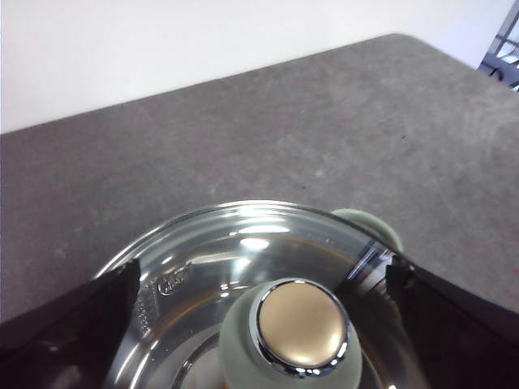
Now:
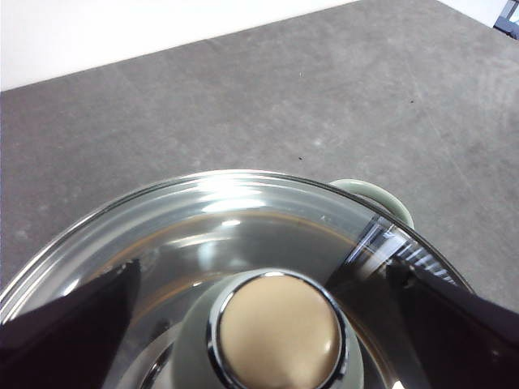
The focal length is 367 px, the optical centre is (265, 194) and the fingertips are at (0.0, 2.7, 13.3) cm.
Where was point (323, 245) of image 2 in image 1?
[328, 263]
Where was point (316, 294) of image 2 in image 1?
[327, 297]
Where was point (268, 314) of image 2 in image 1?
[292, 309]
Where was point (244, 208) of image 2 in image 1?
[263, 232]
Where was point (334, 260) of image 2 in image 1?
[336, 277]
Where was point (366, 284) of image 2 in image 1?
[365, 298]
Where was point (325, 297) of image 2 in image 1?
[333, 299]
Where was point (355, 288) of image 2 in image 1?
[354, 302]
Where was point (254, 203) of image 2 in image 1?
[271, 228]
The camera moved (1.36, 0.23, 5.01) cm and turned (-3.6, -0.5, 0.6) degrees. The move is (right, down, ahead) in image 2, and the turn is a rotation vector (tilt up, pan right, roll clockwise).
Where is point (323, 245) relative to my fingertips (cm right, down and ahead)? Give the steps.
Match in image 1: (328, 263)
Lens distortion: small
Corrected for the turn = (328, 263) rotated by (3.6, 0.5, -0.6) degrees = (331, 239)
Disparity in x = 331 - 323 = 8 px, too small to triangulate
Depth ~ 23.0 cm
Right of the camera = (x - centre x) * depth / focal length = (323 - 265) * 23.0 / 367 = 3.6 cm
Down from the camera = (y - centre y) * depth / focal length = (245 - 194) * 23.0 / 367 = 3.2 cm
From the fingertips = (right, down, depth) - fingertips = (3.6, 3.2, 23.0) - (0.0, 2.7, 13.3) = (3.6, 0.5, 9.7) cm
If I closed now, would that point be between the fingertips? no
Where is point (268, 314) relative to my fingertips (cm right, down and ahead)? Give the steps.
Match in image 1: (292, 309)
Lens distortion: small
Corrected for the turn = (292, 309) rotated by (3.6, 0.5, -0.6) degrees = (296, 284)
Disparity in y = 284 - 314 = -30 px
Pixels from centre = 284 - 194 = 90 px
Depth = (focal length * move down - pixels from centre * move ahead) / disparity = (367 * 0.23 - 90 * 5.01) / (-30) = (84.41 - 450.9) / (-30) = -366.49 / (-30) = 12.2 cm
Right of the camera = (x - centre x) * depth / focal length = (268 - 265) * 12.2 / 367 = 0.1 cm
Down from the camera = (y - centre y) * depth / focal length = (314 - 194) * 12.2 / 367 = 4.0 cm
From the fingertips = (right, down, depth) - fingertips = (0.1, 4.0, 12.2) - (0.0, 2.7, 13.3) = (0.1, 1.3, -1.1) cm
If I closed now, would that point be between the fingertips? yes
